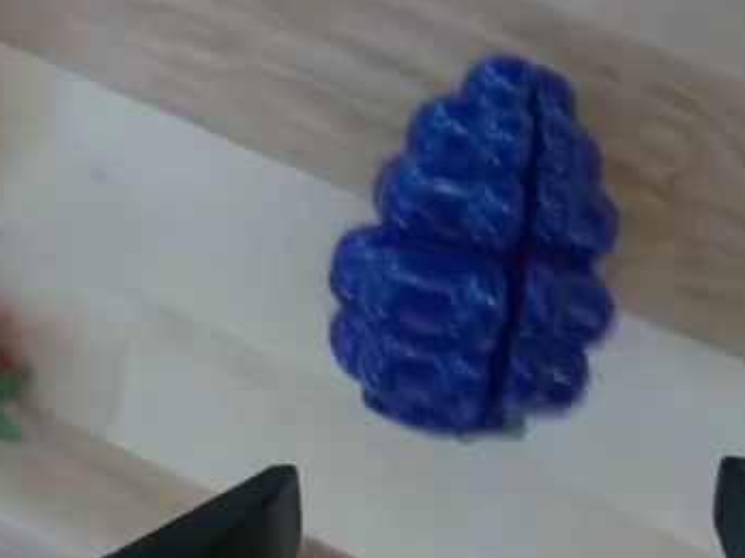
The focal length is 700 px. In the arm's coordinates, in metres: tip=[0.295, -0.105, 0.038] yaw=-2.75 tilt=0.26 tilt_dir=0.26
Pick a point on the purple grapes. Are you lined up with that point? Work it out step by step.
Purple grapes: at (477, 250)
Where the gripper would land: (542, 393)
Offset right in the image ~ -0.006 m
Offset up in the image ~ 0.037 m
Image right, in the arm's axes = (cos(yaw), sin(yaw)) = (cos(-2.75), sin(-2.75)) = (-0.924, -0.382)
Image up, in the arm's axes = (-sin(yaw), cos(yaw)) = (0.382, -0.924)
Move = offset right * image right + offset up * image up = -0.006 * (-0.924, -0.382) + 0.037 * (0.382, -0.924) = (0.020, -0.032) m
Target = tip + move = (0.295, -0.105) + (0.020, -0.032) = (0.315, -0.137) m
Distance to move = sqrt(0.020**2 + (-0.032)**2) = 0.038 m
Lined up (within 0.02 m)? 0.038 >= 0.02, so no
